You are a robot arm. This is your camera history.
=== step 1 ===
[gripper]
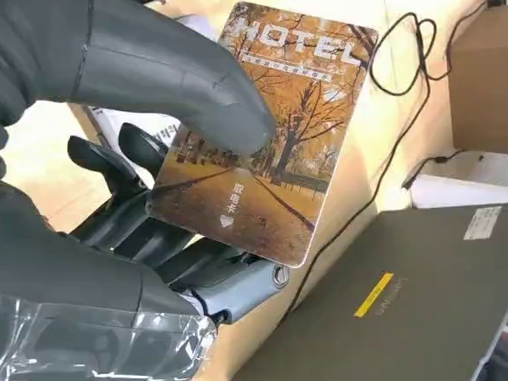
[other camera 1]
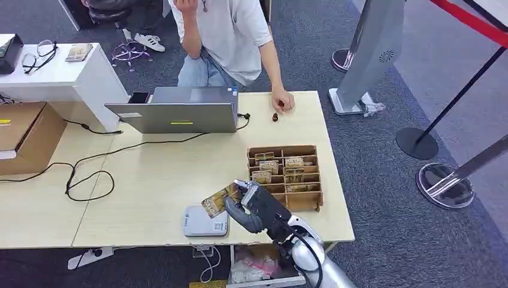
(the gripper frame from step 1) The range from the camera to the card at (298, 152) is 5.0 inches.
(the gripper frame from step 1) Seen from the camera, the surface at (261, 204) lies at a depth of 5.0 inches.
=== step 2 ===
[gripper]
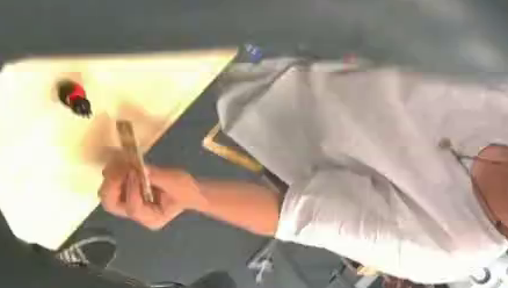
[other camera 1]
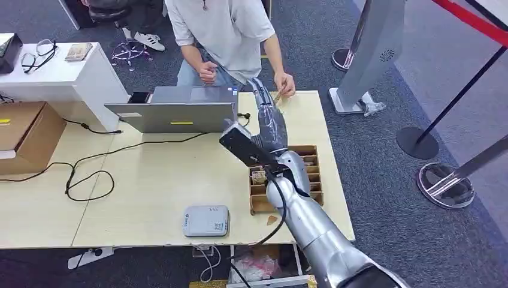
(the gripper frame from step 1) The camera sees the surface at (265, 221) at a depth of 5.0 inches.
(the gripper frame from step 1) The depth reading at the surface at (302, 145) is 5.0 inches.
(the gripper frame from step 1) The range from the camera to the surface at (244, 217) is 5.0 inches.
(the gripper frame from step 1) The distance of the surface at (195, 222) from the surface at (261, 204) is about 0.9 inches.
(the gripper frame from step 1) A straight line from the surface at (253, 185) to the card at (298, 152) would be 0.7 inches long.
